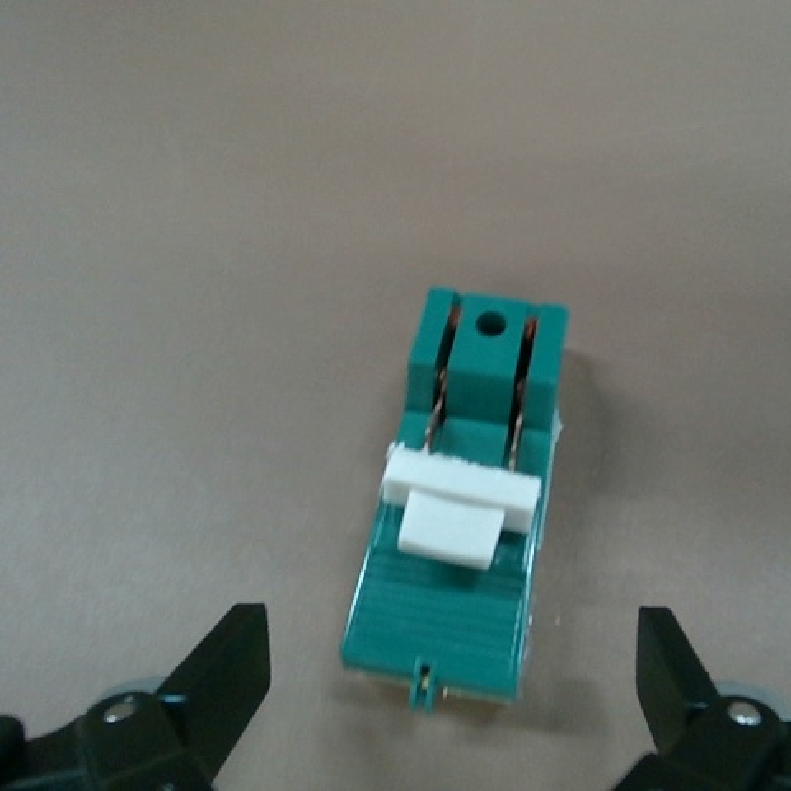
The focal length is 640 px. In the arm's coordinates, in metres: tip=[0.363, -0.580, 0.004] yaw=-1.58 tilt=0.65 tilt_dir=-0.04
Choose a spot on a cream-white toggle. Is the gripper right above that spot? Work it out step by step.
Cream-white toggle: pixel (455, 508)
Spot straight below the gripper: (452, 644)
Offset right in the picture ≈ 0.002 m
Offset up in the picture ≈ 0.025 m
Picture right, in the arm's axes = (cos(yaw), sin(yaw)) = (cos(-1.58), sin(-1.58)) = (-0.009, -1.000)
Picture up, in the arm's axes = (-sin(yaw), cos(yaw)) = (1.000, -0.009)
Move = offset right × picture right + offset up × picture up = 0.002 × (-0.009, -1.000) + 0.025 × (1.000, -0.009) = (0.025, -0.002) m
Target = tip + move = (0.363, -0.580) + (0.025, -0.002) = (0.388, -0.582) m
Distance to move = √(0.025² + (-0.002)²) = 0.025 m
Lined up (within 0.02 m)? 0.025 ≥ 0.02, so no
